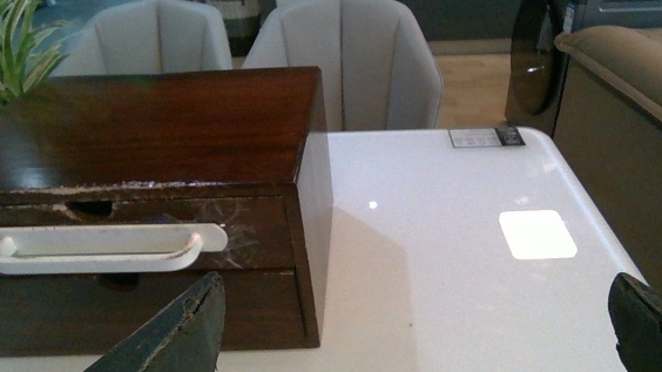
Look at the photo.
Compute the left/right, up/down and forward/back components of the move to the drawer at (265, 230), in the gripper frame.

left 10.1 cm, then down 16.2 cm, then forward 24.5 cm

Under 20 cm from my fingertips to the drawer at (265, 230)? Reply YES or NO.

NO

